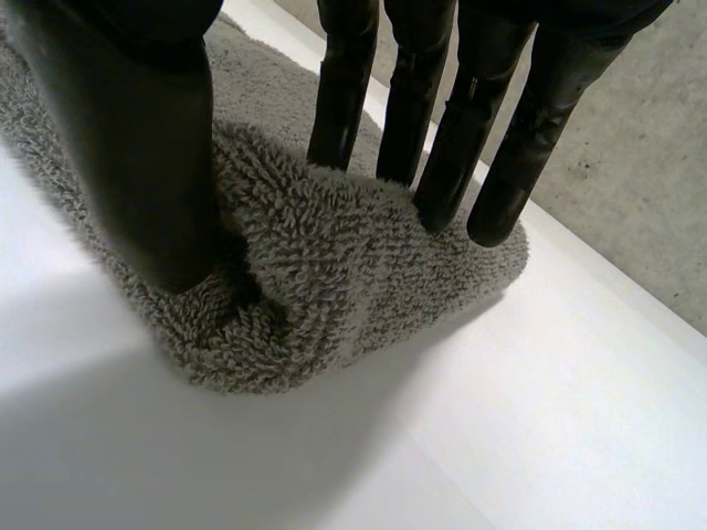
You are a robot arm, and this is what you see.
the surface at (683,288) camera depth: 53cm
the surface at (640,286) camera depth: 56cm
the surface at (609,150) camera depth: 55cm
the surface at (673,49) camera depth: 50cm
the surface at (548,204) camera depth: 60cm
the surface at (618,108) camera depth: 54cm
